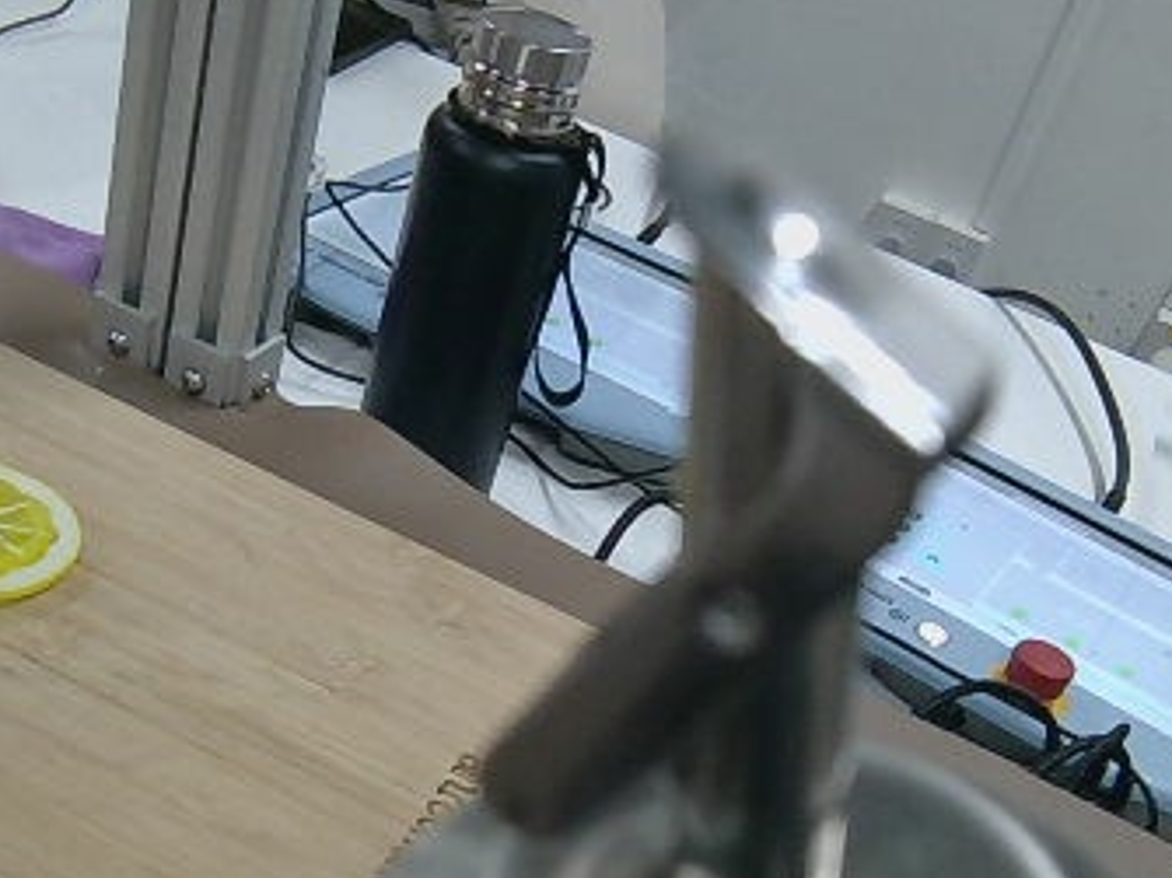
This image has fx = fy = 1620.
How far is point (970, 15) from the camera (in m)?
2.213
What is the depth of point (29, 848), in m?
0.398
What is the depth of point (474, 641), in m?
0.509
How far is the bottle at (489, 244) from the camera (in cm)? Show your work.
Real size ≈ 6.7 cm
Edge pixels: (409, 220), (559, 265)
Size in pixels = √((559 − 409)² + (265 − 220)²) = 157 px
Distance from the camera = focal length × real size / size in pixels = 1620 × 6.7 / 157 = 69.1 cm
